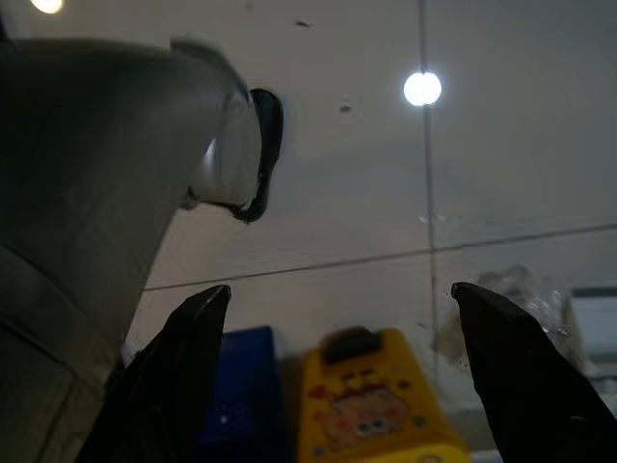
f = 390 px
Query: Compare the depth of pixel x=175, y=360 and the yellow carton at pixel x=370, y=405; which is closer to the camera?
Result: Pixel x=175, y=360 is nearer.
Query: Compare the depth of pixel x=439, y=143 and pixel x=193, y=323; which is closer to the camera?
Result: Pixel x=193, y=323 is nearer.
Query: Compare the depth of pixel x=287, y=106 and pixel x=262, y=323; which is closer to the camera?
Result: Pixel x=287, y=106 is nearer.
